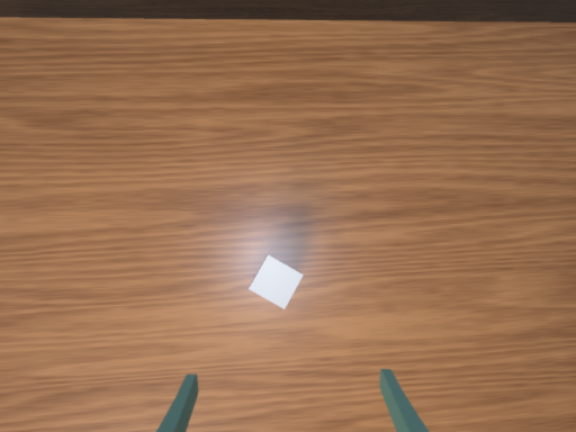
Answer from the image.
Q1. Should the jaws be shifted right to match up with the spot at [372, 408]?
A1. yes

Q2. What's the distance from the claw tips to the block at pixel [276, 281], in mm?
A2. 145 millimeters

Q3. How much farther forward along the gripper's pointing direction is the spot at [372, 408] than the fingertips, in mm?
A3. 141 millimeters

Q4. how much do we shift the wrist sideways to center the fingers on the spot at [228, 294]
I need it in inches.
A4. left by 2.1 inches

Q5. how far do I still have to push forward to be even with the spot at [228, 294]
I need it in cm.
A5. 17.1 centimeters

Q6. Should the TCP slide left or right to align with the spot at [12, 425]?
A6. left

